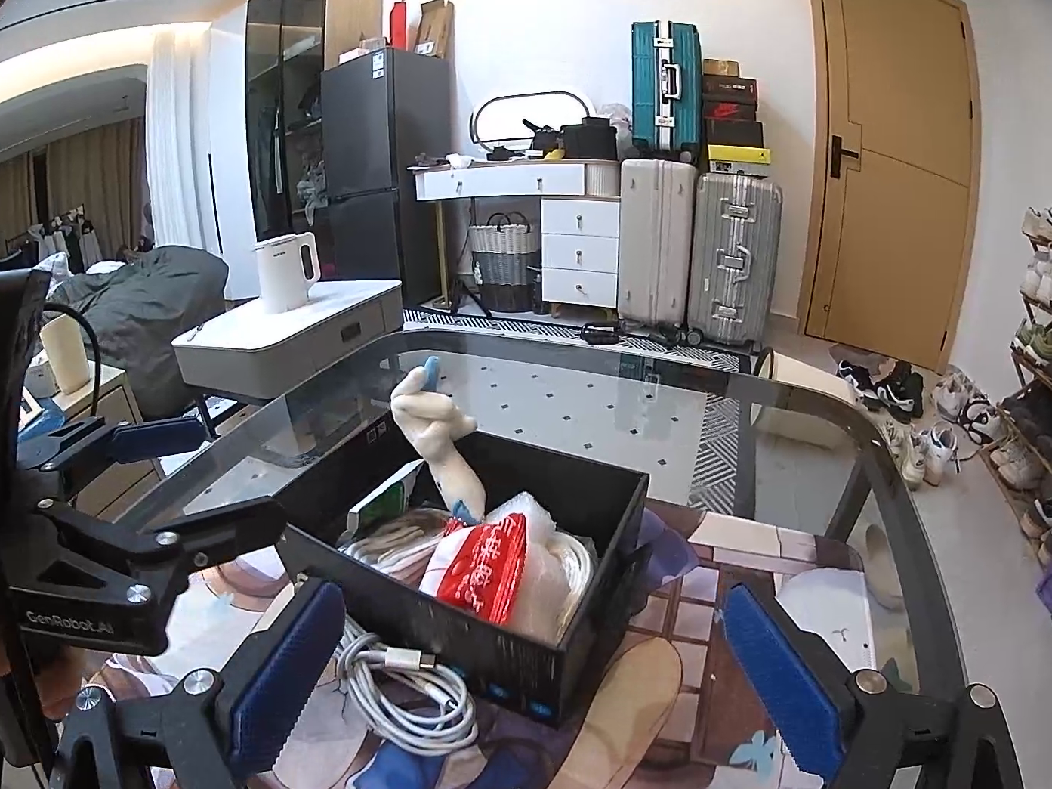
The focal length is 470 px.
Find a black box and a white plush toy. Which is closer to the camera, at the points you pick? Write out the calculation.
Black box: pixel (720, 131), depth ≈ 143.2 cm
White plush toy: pixel (430, 418), depth ≈ 25.5 cm
Compare the depths: 25.5 < 143.2
Answer: white plush toy
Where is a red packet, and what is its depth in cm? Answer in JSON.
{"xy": [481, 581], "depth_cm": 18.6}
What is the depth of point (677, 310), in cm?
182.6
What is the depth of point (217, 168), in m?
2.213
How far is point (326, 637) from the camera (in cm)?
9.5
